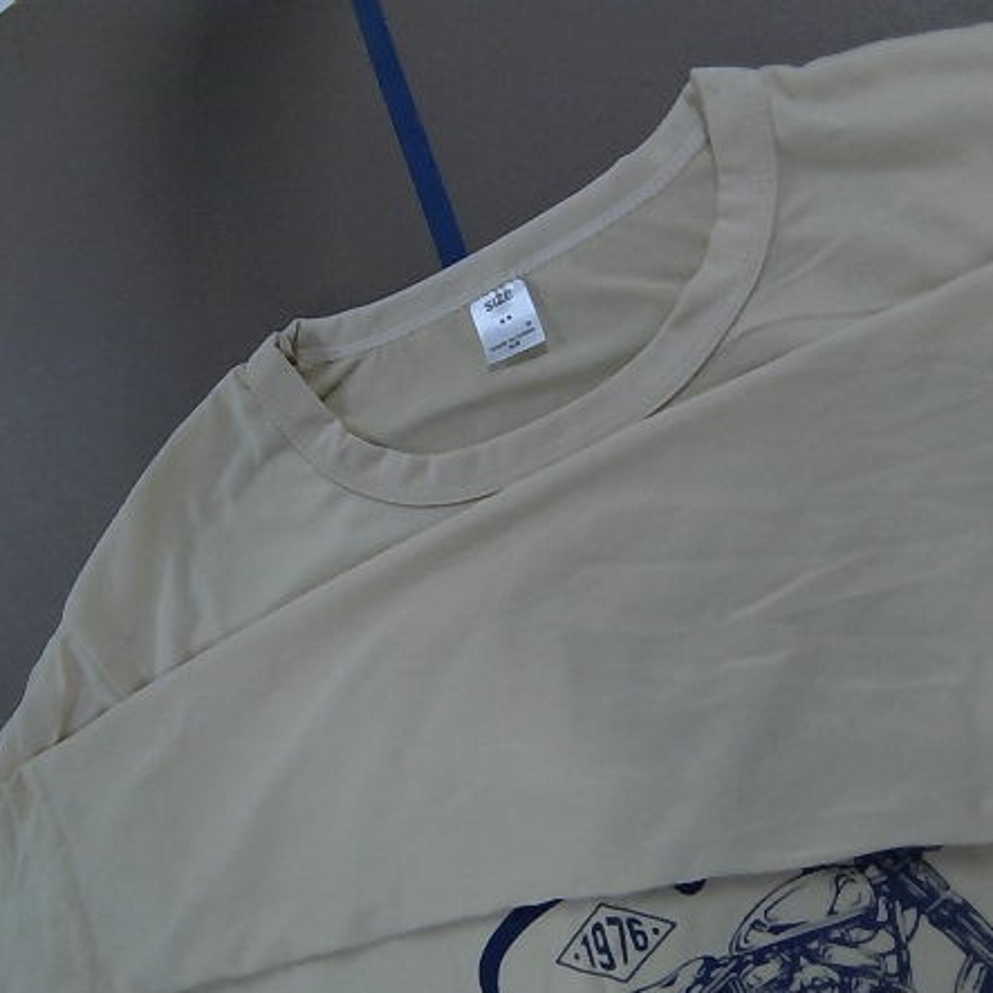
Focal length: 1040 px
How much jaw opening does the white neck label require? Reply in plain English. Maybe 2.0 cm.
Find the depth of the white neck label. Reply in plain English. Approximately 34.2 cm.
